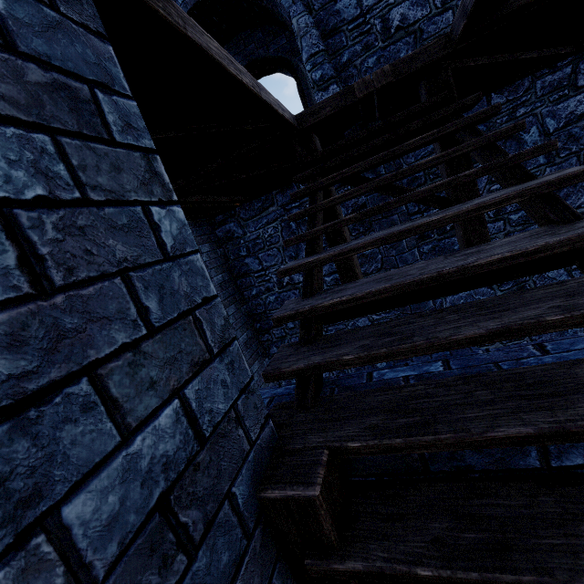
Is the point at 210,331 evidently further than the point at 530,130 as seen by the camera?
No

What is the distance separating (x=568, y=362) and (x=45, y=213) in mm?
1696

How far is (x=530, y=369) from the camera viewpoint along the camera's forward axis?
3.68ft

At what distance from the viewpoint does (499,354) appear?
4.36 ft

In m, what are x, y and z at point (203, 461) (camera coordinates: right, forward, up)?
(-0.26, 0.87, -0.51)

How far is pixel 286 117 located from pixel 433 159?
1.40m

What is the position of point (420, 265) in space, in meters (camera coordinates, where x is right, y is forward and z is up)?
(0.74, 1.70, 0.16)

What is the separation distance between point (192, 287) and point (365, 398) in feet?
2.91

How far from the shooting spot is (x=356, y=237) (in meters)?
6.11

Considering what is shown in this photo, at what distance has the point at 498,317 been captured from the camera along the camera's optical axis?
1.20 meters

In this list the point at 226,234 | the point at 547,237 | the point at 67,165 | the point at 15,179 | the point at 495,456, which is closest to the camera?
the point at 15,179

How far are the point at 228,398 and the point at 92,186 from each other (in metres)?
0.78

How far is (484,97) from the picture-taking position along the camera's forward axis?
485 centimetres

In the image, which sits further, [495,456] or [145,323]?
[495,456]

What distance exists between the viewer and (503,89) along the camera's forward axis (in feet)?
15.6

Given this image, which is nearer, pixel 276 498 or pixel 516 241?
pixel 276 498

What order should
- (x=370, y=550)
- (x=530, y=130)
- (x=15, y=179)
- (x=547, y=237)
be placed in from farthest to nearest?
(x=530, y=130)
(x=547, y=237)
(x=370, y=550)
(x=15, y=179)

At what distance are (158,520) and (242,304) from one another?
259 inches

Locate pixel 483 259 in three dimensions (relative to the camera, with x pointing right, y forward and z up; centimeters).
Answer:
(90, 138, 15)

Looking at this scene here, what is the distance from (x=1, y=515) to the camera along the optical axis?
1.55 feet

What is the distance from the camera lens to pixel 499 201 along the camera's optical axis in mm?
1576

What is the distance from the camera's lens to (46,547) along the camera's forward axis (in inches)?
20.1

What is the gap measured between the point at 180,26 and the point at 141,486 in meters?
1.76
